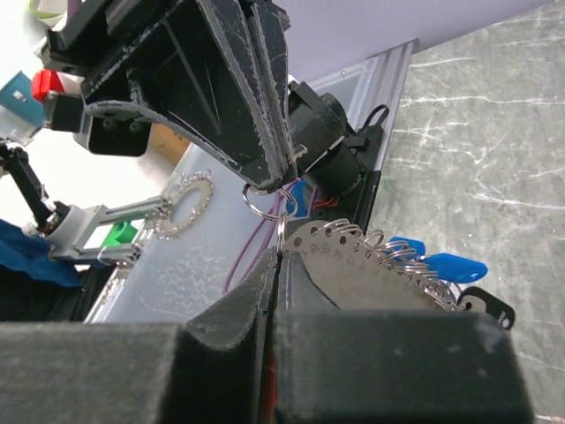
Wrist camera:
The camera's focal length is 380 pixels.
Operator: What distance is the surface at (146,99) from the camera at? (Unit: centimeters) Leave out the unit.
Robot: 18
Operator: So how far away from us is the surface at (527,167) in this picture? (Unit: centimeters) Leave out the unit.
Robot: 36
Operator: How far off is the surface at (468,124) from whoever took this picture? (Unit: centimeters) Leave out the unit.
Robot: 45
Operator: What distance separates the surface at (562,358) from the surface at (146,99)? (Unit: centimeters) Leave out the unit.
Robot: 31
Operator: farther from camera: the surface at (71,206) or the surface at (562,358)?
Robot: surface at (71,206)
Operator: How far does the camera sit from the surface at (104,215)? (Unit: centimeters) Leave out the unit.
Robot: 100
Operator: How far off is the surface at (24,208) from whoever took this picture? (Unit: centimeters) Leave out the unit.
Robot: 103
